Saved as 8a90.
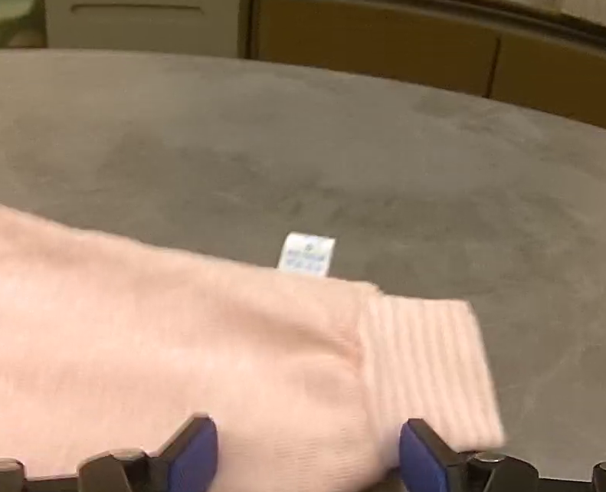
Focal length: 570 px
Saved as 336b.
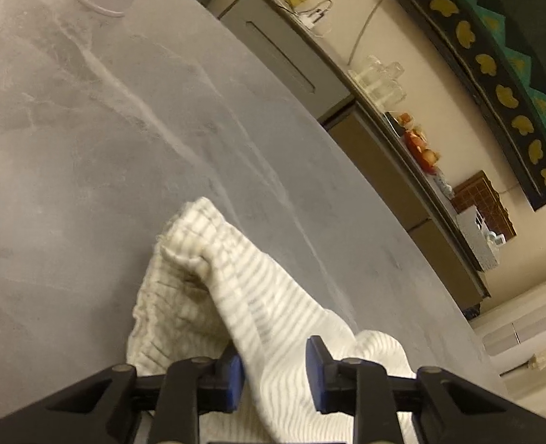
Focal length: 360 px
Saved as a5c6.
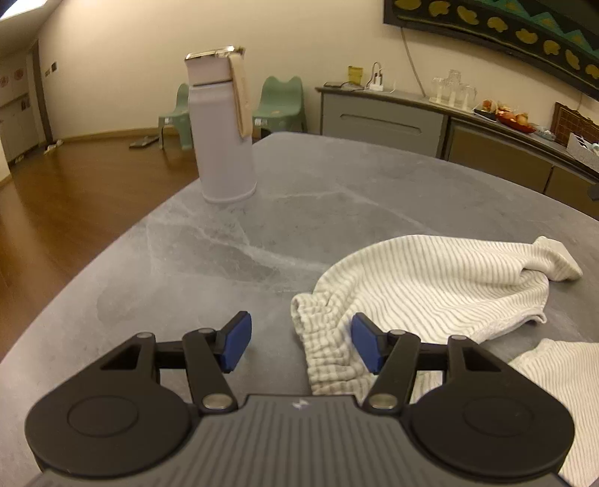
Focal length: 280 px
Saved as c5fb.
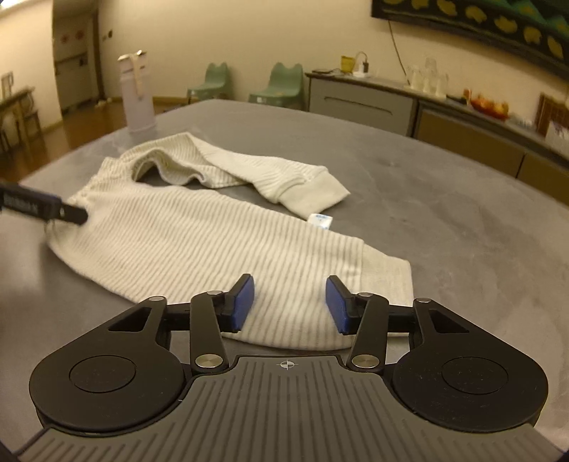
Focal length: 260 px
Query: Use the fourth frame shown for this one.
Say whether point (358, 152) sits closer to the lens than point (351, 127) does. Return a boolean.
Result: True
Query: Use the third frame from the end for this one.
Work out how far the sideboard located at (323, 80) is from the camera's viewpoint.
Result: Around 130.3 centimetres
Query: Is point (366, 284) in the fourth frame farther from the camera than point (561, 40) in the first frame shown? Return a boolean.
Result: False
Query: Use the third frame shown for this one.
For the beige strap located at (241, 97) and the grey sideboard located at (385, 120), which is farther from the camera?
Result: The grey sideboard
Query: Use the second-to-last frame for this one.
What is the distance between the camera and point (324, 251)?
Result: Around 23.7 centimetres
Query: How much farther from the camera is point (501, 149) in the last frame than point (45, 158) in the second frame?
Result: 75.0 centimetres
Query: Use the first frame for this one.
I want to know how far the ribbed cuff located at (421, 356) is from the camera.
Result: Around 18.7 centimetres
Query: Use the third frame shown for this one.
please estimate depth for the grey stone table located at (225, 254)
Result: Around 23.4 centimetres
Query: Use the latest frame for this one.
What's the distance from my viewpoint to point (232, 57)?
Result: Around 192.4 centimetres
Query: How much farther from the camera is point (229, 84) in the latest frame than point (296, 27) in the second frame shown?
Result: 85.7 centimetres
